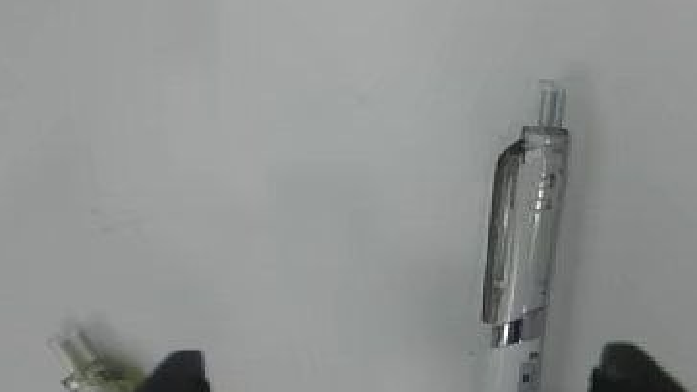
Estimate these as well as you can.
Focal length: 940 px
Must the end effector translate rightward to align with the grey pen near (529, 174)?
yes
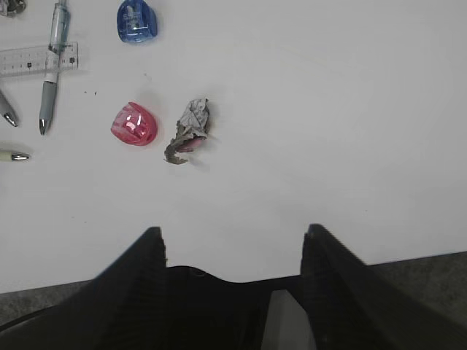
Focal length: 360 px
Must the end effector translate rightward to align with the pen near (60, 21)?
no
